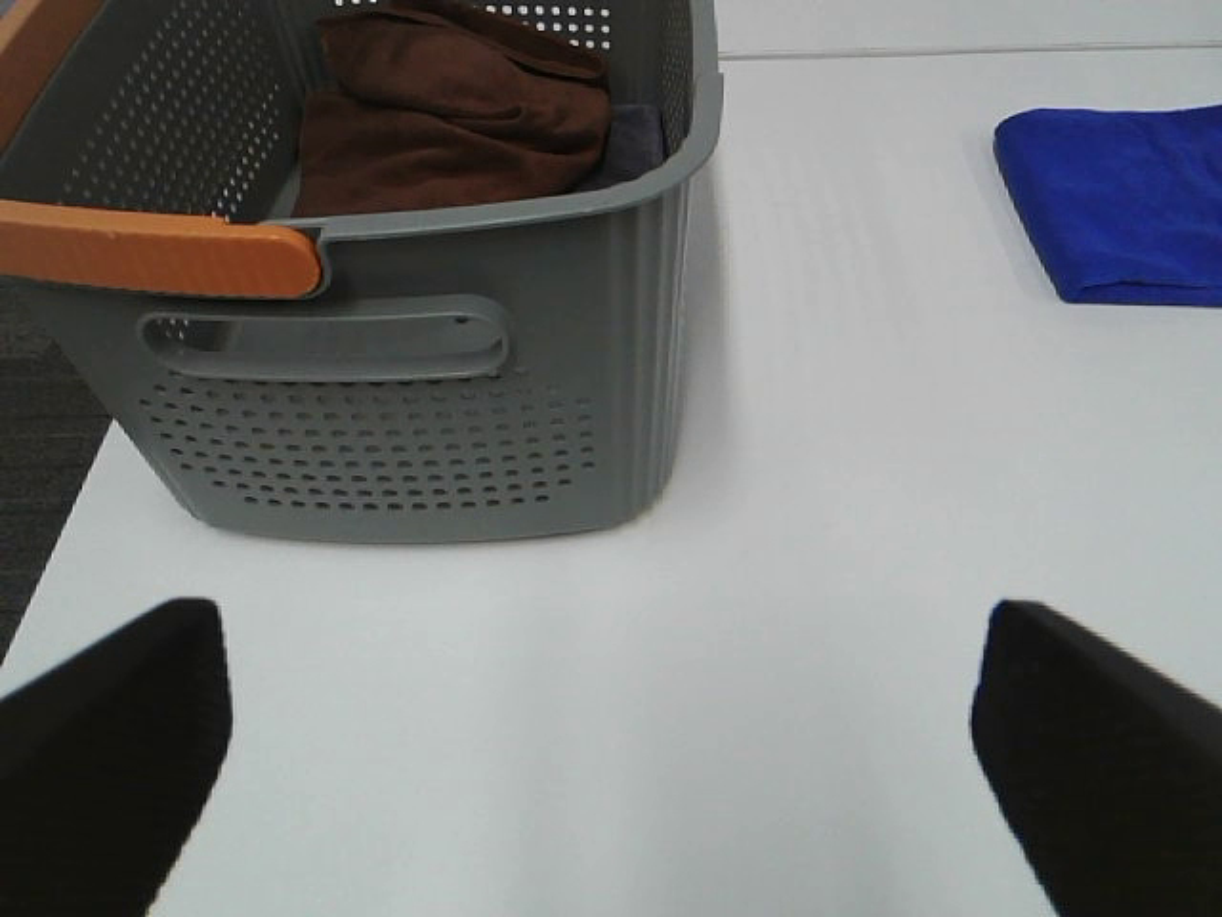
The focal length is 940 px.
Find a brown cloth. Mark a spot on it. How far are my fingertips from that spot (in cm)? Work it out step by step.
Where the fingertips would meet: at (606, 664), depth ~ 12.1 cm
Brown cloth: at (461, 106), depth ~ 51.0 cm
Ahead = object depth - fingertip depth = 51.0 - 12.1 = 38.9 cm
Right of the fingertips ~ -7.9 cm
Down from the fingertips ~ -19.9 cm
Straight-line distance = sqrt(ahead**2 + right**2 + down**2) = sqrt(38.9**2 + (-7.9)**2 + (-19.9)**2) = 44.4 cm
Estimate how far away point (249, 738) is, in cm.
36.7
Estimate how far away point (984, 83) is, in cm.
61.8
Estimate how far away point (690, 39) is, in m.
0.354
